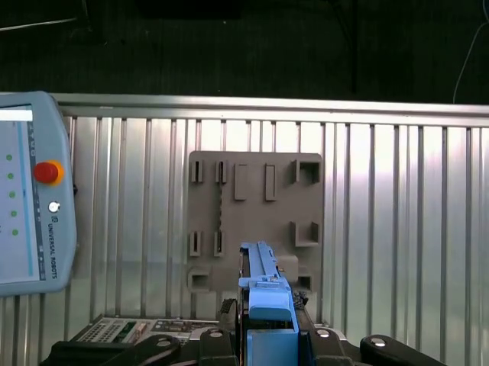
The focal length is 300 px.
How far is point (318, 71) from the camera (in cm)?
129.8
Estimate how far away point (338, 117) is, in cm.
48.2
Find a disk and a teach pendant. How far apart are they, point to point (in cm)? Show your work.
Disk: at (263, 293), depth ~ 13.3 cm
Teach pendant: at (30, 191), depth ~ 43.6 cm
Difference in the image plane ~ 32.2 cm
Depth difference = 43.6 - 13.3 = 30.3 cm
Total distance = sqrt(difference in the image plane**2 + depth difference**2) = sqrt(32.2**2 + 30.3**2) = 44.2 cm
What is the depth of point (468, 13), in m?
1.320
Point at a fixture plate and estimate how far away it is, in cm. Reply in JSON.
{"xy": [256, 217], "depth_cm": 46.7}
